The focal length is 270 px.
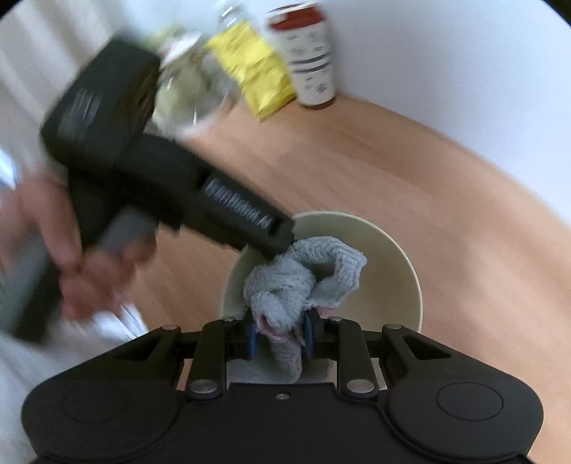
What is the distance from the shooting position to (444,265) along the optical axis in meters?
0.24

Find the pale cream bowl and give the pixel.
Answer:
[389, 250]

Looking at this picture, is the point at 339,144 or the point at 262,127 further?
the point at 262,127

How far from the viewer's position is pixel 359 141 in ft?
1.14

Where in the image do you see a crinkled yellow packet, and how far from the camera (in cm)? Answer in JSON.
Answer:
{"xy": [257, 68], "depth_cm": 38.0}

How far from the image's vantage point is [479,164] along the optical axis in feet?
0.91

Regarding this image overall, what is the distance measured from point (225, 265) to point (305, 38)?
33.3 cm

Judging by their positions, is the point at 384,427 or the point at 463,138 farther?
the point at 463,138

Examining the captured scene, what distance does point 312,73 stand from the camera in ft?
1.13

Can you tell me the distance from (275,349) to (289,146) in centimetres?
32.8

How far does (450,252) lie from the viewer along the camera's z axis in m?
0.24

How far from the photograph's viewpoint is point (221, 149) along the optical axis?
427 mm

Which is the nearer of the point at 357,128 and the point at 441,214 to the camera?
the point at 441,214

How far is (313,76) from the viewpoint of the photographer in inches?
13.83

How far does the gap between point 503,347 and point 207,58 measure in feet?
2.04

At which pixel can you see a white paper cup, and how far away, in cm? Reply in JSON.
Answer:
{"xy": [310, 57], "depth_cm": 32.1}

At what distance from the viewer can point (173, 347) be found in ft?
0.26

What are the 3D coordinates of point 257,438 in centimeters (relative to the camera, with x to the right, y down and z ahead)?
(-0.6, 3.6, 4.2)

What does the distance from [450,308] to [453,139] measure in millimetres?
236

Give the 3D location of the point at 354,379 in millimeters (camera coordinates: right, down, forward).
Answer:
(17, 33, 60)
